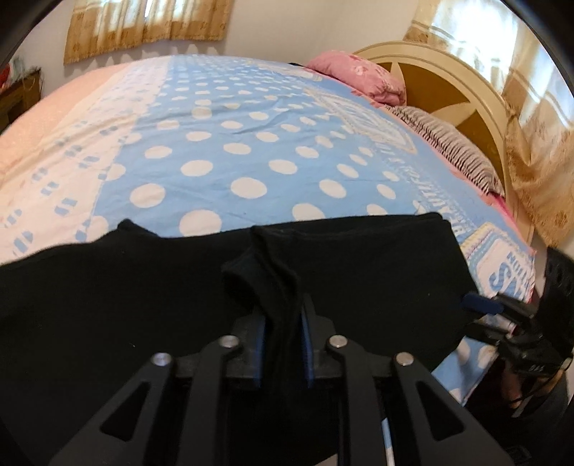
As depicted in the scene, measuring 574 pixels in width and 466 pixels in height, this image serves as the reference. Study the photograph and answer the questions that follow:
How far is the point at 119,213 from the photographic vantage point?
137 mm

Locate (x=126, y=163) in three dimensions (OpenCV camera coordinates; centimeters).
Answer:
(-15.6, -8.2, 17.1)

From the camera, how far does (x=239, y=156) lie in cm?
21.9

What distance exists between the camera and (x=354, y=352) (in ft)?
0.226

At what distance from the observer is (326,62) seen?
0.932 m

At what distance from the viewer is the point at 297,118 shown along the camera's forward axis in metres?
0.335

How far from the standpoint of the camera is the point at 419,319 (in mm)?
140

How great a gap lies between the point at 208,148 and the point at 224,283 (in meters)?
0.169

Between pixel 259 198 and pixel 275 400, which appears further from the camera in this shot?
pixel 259 198

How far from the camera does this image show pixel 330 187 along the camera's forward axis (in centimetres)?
22.4

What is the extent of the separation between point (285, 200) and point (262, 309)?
0.116m

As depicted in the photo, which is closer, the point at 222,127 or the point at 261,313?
the point at 261,313

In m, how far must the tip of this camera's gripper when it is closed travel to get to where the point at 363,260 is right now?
0.070

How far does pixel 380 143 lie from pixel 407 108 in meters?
0.684

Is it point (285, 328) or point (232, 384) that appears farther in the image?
point (285, 328)

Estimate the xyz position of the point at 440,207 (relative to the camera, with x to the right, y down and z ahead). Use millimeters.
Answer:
(261, -61, 284)

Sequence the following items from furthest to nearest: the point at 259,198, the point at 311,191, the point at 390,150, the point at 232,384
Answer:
the point at 390,150 > the point at 311,191 > the point at 259,198 > the point at 232,384

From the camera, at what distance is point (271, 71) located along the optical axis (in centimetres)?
66.5

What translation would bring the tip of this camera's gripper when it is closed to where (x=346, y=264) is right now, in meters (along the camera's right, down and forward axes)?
(0.046, -0.021, 0.016)

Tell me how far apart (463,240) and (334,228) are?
0.249 meters

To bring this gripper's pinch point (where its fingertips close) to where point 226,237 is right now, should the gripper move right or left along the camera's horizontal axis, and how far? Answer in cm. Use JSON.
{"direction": "left", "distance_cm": 3.2}

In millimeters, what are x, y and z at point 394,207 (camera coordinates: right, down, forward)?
(140, -47, 242)

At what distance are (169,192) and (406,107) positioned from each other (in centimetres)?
109.1

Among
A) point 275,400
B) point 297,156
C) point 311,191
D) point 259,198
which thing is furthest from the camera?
point 297,156

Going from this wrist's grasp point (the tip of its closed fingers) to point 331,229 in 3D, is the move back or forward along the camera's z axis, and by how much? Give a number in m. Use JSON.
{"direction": "forward", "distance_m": 0.034}

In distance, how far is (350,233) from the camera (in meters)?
0.160

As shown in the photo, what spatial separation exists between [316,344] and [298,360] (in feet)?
0.090
